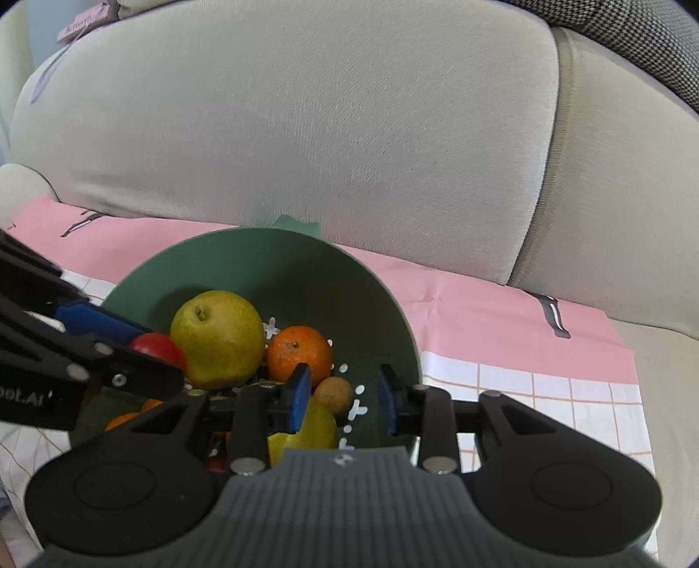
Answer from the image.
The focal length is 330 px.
What's the camera's distance to the small brown fruit near column 333, row 393?
=> About 19.6 cm from the camera.
Would you say the green bowl near column 280, row 267 lies more than 9 cm from where the camera is? True or false?
=> true
Camera-to-small red tomato near column 157, row 348 range?
=> It's roughly 13.1 cm from the lens.
Checking: how far is the spot at pixel column 293, row 360 from my camera right now?
=> 19.4 cm.
Is the spot at pixel column 521, row 148 at less than 50 cm from the camera? True or false?
=> true
